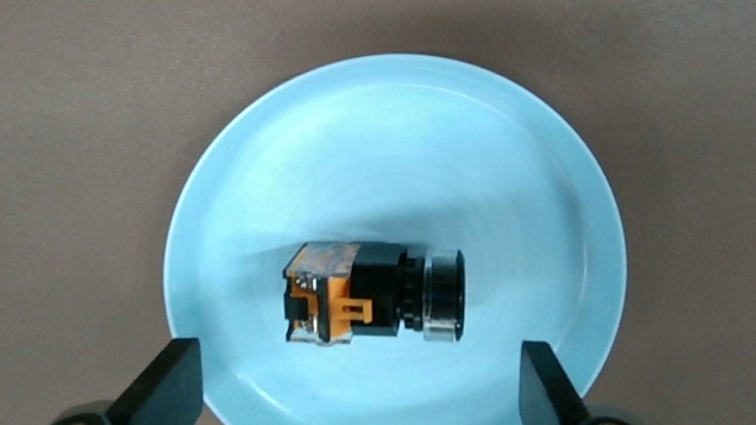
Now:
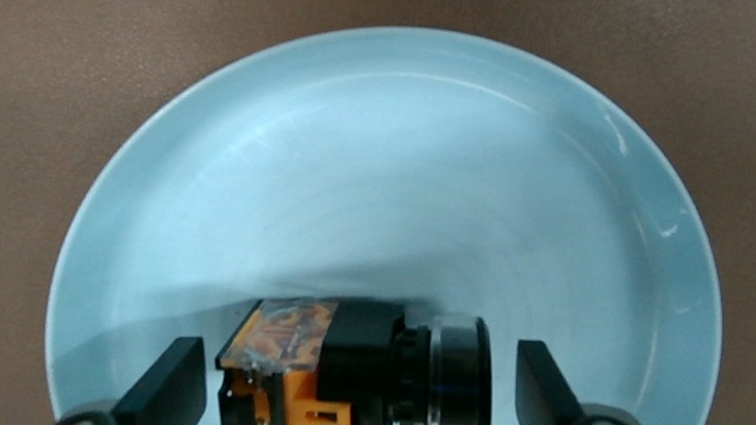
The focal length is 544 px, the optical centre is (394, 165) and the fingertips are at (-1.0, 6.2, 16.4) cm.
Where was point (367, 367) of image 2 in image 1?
[382, 277]
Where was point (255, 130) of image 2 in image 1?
[304, 123]
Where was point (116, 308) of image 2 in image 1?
[206, 249]
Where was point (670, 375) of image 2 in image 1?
[595, 299]
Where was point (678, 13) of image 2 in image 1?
[596, 43]
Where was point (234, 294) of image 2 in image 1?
[287, 239]
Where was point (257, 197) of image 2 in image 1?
[305, 170]
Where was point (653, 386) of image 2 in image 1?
[584, 307]
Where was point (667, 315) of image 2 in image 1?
[592, 258]
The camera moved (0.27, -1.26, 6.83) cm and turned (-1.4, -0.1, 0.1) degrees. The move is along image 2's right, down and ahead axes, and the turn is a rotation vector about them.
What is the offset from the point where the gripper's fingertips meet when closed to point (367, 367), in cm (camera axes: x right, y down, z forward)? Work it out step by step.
In image 1: (382, 277)
Lens distortion: small
With the camera's turn undone = (382, 277) rotated by (1.4, 0.1, -0.1) degrees = (383, 263)
Parallax in y = 263 - 367 = -104 px
Pixels from centre = 263 - 165 = 98 px
Depth = (focal length × move down - pixels from centre × move ahead) / parallax = (544 × (-1.26) - 98 × 6.83) / (-104) = (-685.44 - 669.34) / (-104) = -1354.78 / (-104) = 13.0 cm
Right of the camera = (x - centre x) × depth / focal length = (367 - 394) × 13.0 / 544 = -0.6 cm
Down from the camera = (y - centre y) × depth / focal length = (367 - 165) × 13.0 / 544 = 4.8 cm
Offset = (right, down, depth) - fingertips = (-0.6, 4.8, 13.0) - (-1.0, 6.2, 16.4) = (0.4, -1.4, -3.4) cm
Would the fingertips close on that exact spot? maybe
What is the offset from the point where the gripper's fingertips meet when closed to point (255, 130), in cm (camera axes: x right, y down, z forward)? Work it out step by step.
In image 1: (304, 123)
Lens distortion: small
With the camera's turn undone = (304, 123) rotated by (1.4, 0.1, -0.1) degrees = (305, 110)
Parallax in x = 305 - 255 = 50 px
Pixels from centre = 305 - 394 = -89 px
Depth = (focal length × move right - pixels from centre × move ahead) / parallax = (544 × 0.27 - (-89) × 6.83) / 50 = (146.88 - (-607.87)) / 50 = 754.75 / 50 = 15.1 cm
Right of the camera = (x - centre x) × depth / focal length = (255 - 394) × 15.1 / 544 = -3.9 cm
Down from the camera = (y - centre y) × depth / focal length = (130 - 165) × 15.1 / 544 = -1.0 cm
Offset = (right, down, depth) - fingertips = (-3.9, -1.0, 15.1) - (-1.0, 6.2, 16.4) = (-2.9, -7.2, -1.3) cm
Would the fingertips close on that exact spot? no
